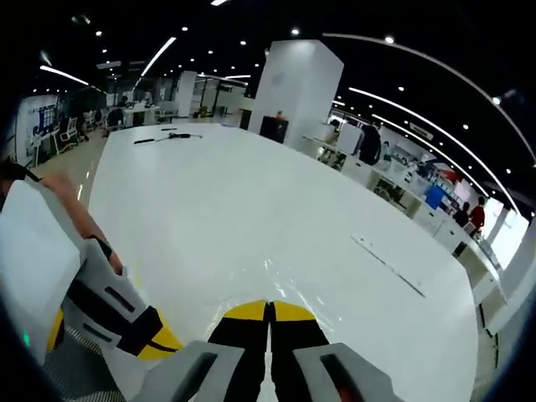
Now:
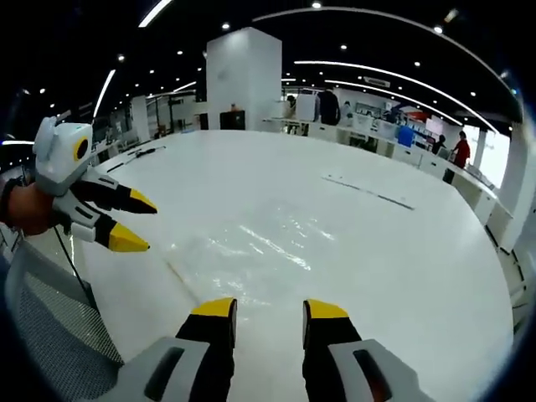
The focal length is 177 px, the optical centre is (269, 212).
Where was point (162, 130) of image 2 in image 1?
[203, 111]
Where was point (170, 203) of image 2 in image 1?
[192, 222]
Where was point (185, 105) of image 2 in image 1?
[232, 94]
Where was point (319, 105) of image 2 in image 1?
[362, 140]
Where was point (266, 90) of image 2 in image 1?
[315, 109]
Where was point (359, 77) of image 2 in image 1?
[406, 121]
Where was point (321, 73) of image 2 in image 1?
[370, 106]
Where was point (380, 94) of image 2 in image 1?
[420, 143]
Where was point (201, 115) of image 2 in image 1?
[245, 110]
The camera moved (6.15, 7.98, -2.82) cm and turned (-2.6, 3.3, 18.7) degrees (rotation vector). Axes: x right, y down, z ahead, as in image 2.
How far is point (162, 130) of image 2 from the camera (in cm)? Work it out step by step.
Same point in image 1: (203, 111)
Lens distortion: too large to triangulate
Depth by eye: about 452.3 cm
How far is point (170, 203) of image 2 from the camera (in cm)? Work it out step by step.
Same point in image 1: (192, 222)
Lens distortion: too large to triangulate
Depth by eye: about 36.4 cm
